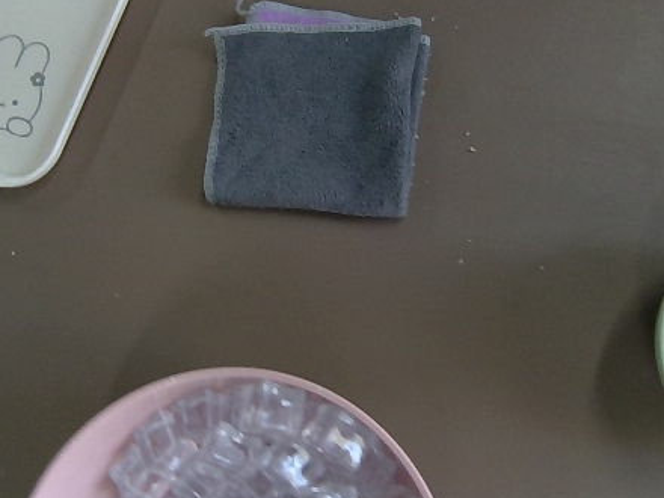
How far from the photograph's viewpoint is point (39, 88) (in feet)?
1.503

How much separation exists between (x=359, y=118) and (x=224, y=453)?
20.4cm

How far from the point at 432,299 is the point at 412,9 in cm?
18.2

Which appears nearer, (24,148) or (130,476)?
(130,476)

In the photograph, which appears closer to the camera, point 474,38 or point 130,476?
point 130,476

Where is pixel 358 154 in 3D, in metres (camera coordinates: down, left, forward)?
(-0.056, -0.016, 0.411)

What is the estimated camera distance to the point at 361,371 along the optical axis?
15.87 inches

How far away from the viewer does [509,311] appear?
39.7 cm

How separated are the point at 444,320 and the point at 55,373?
0.774 ft

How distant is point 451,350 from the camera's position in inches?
15.67

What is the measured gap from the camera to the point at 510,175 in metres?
0.409

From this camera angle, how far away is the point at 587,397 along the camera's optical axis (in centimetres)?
38.4

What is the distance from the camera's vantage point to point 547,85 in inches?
16.34

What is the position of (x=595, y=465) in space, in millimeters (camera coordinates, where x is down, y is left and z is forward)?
(118, -143, 378)

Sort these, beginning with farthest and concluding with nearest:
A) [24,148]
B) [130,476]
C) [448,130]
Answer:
[24,148], [448,130], [130,476]

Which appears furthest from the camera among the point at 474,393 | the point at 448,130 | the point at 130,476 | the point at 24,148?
the point at 24,148

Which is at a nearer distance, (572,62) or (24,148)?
(572,62)

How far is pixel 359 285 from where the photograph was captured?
0.411 meters

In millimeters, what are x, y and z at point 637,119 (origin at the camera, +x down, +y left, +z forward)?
(-76, -180, 404)

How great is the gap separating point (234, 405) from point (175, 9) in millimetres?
268

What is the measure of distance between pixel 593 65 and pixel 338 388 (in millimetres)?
245

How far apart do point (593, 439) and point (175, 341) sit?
0.804 feet

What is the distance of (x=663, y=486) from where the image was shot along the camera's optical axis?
372mm
